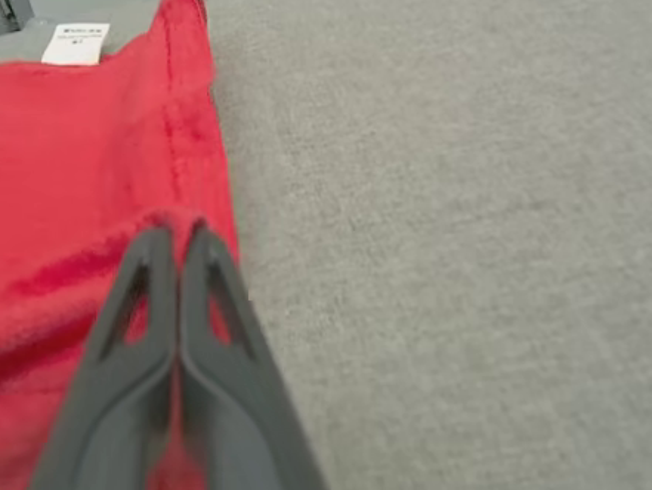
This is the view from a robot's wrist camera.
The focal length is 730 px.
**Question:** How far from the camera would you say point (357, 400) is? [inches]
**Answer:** 6.9 in

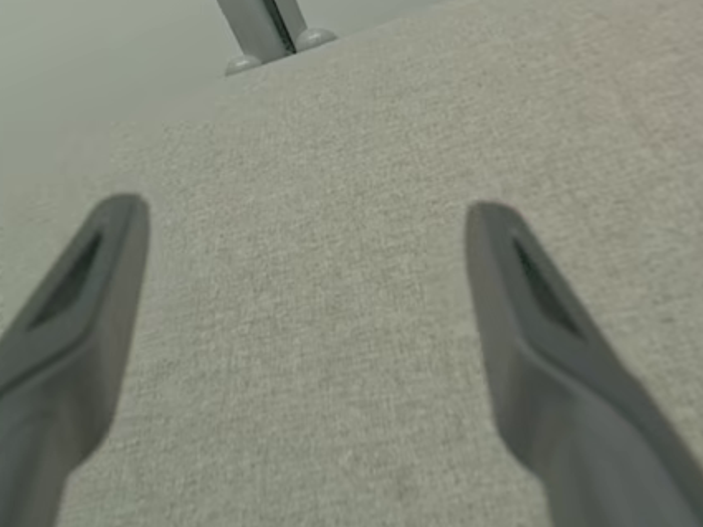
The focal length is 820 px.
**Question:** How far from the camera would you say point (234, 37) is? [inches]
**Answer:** 28.0 in

